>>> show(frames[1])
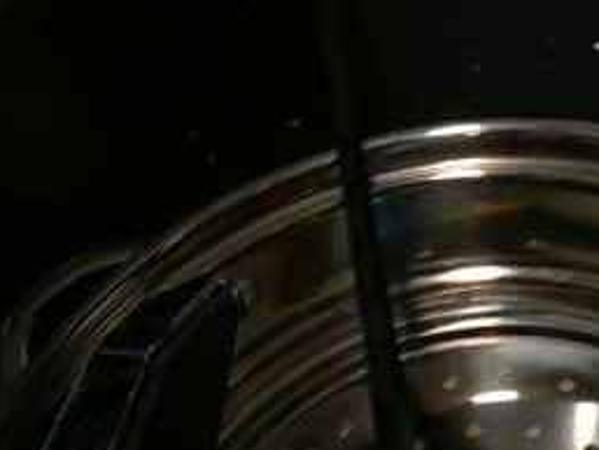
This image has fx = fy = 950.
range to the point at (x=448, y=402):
9 inches.
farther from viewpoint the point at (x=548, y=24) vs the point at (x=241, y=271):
The point at (x=548, y=24).
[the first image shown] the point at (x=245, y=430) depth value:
9 inches.
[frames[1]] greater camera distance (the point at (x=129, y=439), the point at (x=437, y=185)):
The point at (x=437, y=185).
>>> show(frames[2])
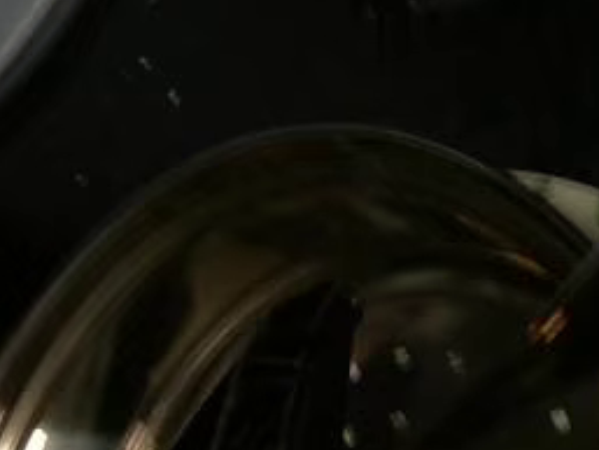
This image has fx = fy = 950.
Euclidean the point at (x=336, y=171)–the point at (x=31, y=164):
9 inches.
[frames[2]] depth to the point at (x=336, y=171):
7 inches.
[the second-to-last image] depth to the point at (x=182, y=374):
4 inches.
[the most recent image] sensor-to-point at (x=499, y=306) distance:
7 inches.
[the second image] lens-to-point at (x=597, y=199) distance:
7 inches.
